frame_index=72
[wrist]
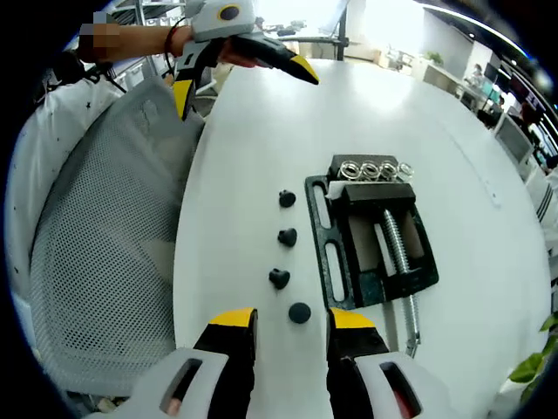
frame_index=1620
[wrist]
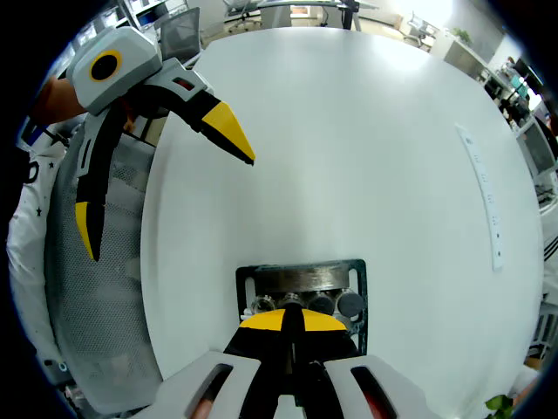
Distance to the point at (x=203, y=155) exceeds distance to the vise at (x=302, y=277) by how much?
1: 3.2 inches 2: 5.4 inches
1
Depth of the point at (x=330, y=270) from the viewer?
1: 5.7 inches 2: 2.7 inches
1
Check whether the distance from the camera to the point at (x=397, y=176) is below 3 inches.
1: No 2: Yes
1
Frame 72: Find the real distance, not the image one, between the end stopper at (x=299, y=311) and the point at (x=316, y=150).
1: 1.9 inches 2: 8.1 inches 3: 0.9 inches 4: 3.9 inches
2
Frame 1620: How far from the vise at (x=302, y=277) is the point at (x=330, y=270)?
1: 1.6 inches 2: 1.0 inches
2
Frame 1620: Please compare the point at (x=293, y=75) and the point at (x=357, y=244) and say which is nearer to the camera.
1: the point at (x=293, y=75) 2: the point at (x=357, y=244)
2
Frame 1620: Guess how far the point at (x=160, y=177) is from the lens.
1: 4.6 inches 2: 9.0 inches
2
